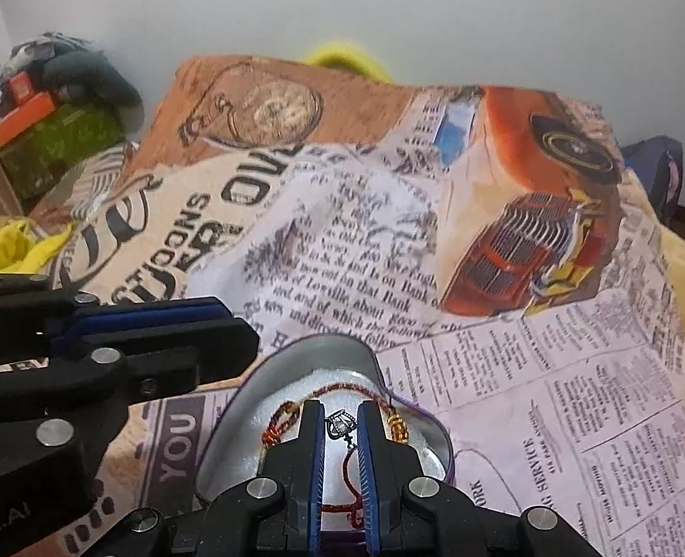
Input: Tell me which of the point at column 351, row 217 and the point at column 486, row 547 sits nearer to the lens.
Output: The point at column 486, row 547
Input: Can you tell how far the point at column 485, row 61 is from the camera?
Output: 1059 mm
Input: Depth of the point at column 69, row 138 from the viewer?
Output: 1192 mm
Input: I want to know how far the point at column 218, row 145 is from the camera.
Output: 456 mm
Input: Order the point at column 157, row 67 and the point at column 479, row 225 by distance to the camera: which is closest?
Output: The point at column 479, row 225
